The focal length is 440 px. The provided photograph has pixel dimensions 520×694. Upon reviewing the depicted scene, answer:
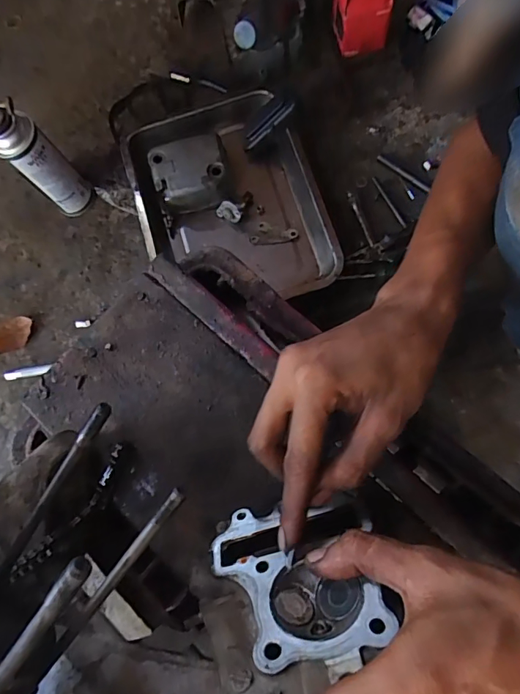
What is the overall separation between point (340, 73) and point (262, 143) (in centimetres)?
19.7

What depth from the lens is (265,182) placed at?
0.711m

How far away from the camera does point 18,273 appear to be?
74.8 centimetres

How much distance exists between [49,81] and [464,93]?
0.731 meters

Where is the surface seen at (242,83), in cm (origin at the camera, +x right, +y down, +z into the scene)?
(-3.0, -43.0, 74.8)

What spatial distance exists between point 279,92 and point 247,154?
0.096m

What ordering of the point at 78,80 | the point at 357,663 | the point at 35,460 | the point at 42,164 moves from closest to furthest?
the point at 357,663 < the point at 35,460 < the point at 42,164 < the point at 78,80

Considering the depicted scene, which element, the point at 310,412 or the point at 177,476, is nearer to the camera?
the point at 310,412

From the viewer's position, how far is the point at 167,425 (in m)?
0.349

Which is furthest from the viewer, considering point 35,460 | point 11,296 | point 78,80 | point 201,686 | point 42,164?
point 78,80

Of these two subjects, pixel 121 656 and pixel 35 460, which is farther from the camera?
pixel 35 460

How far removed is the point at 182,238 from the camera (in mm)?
693

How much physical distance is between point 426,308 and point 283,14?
2.151ft

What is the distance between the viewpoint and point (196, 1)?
0.745 m

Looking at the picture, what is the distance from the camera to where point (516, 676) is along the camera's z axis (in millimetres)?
168

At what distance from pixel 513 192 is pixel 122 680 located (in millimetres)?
359

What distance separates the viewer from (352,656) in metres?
0.194

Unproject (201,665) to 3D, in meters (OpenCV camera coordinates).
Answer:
(-0.036, 0.199, 0.263)

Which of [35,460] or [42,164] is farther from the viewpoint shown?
[42,164]

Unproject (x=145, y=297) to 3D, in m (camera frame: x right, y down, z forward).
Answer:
(-0.097, -0.041, 0.376)

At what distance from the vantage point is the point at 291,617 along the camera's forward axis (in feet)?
0.730

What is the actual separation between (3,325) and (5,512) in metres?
0.500

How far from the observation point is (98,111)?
2.593 ft
